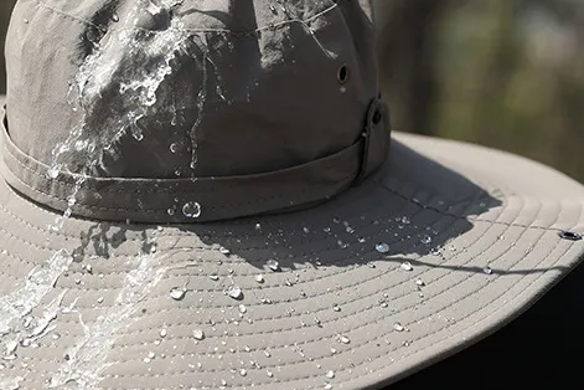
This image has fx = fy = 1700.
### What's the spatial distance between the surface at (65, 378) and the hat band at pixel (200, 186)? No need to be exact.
approximately 11 cm

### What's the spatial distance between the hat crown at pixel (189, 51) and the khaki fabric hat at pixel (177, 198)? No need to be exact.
approximately 7 cm

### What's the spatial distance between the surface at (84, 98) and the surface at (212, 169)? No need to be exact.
approximately 7 cm

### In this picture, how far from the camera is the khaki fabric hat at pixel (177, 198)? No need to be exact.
approximately 79 cm

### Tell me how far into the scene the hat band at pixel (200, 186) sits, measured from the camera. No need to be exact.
approximately 79 cm

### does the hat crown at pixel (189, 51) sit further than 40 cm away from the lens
yes

